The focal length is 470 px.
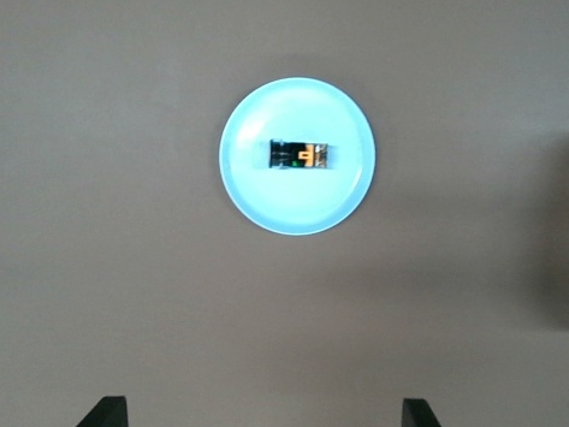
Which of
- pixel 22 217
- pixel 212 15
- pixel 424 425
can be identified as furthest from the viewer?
pixel 22 217

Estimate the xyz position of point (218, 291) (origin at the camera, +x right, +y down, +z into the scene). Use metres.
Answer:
(-0.086, 0.103, 0.607)

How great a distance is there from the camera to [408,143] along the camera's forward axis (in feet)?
1.890

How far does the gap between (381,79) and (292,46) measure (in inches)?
4.46

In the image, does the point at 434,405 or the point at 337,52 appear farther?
the point at 434,405

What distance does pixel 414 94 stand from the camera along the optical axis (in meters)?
0.569

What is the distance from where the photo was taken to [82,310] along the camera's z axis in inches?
24.27

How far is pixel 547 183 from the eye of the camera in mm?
575

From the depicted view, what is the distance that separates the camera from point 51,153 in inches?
23.32

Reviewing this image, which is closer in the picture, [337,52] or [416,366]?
[337,52]

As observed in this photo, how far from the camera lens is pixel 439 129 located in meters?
0.573

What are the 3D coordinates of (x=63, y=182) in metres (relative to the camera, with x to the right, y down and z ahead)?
(-0.279, -0.039, 0.596)

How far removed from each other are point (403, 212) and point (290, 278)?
16.7 cm

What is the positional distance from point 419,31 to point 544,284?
13.98 inches

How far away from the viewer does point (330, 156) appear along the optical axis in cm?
57.3

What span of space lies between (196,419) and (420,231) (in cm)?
39.7

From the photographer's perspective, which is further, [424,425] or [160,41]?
[160,41]

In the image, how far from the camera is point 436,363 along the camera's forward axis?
60.9cm

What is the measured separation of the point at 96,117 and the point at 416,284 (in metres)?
0.453

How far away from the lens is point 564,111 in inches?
22.21

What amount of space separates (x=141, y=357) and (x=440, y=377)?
40.7cm

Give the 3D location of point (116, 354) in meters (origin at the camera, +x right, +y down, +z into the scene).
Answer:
(-0.228, 0.191, 0.623)

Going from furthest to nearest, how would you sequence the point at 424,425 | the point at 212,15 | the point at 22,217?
the point at 22,217
the point at 212,15
the point at 424,425
